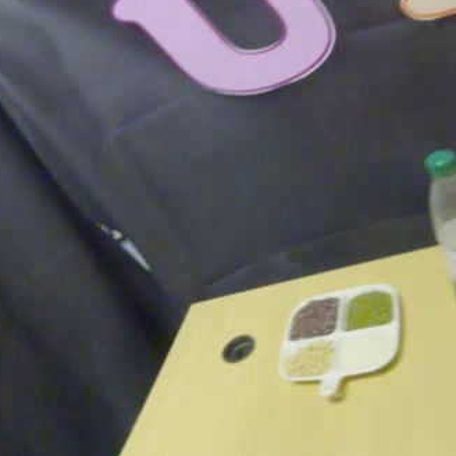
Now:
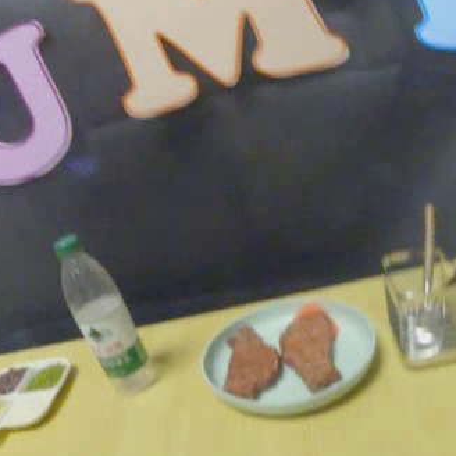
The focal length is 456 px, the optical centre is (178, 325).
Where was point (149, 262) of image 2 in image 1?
hidden
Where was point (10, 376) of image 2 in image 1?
[317, 310]
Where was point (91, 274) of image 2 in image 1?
out of view
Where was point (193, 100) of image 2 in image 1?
out of view
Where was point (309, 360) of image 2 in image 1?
out of view
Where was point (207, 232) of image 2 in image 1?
out of view
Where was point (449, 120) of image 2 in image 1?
out of view
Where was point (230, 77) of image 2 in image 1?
out of view
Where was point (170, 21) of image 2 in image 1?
out of view
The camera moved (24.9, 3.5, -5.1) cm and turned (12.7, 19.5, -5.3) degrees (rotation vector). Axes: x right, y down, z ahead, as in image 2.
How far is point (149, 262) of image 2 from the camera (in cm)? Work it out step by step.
In image 1: hidden, so can't triangulate
Depth by eye ≈ 79.7 cm
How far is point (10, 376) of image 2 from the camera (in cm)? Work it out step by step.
In image 1: (317, 310)
Lens distortion: too large to triangulate
Depth by eye ≈ 70.6 cm
